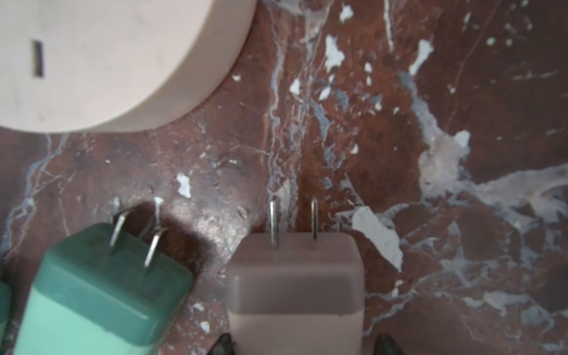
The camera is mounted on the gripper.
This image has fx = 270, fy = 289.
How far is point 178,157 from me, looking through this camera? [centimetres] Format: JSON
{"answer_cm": 10.3}
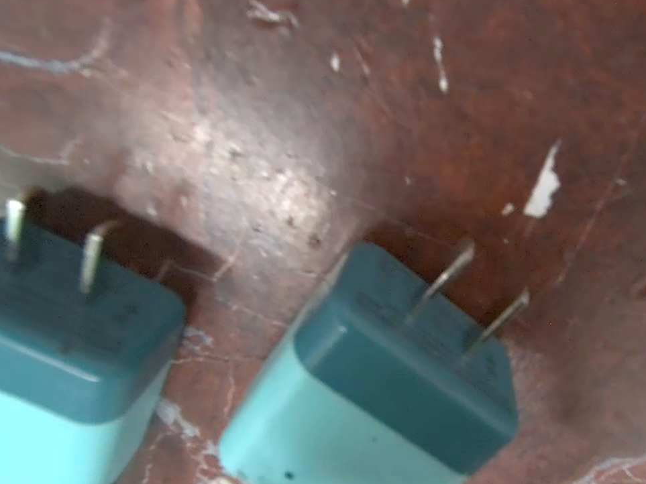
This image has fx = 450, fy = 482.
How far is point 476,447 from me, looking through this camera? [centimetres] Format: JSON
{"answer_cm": 7.2}
